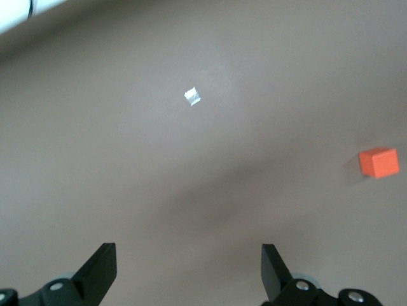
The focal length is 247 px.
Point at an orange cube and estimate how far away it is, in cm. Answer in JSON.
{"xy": [378, 162], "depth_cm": 50.2}
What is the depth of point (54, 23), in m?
0.502
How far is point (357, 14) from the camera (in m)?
0.505
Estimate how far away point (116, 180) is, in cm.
55.1
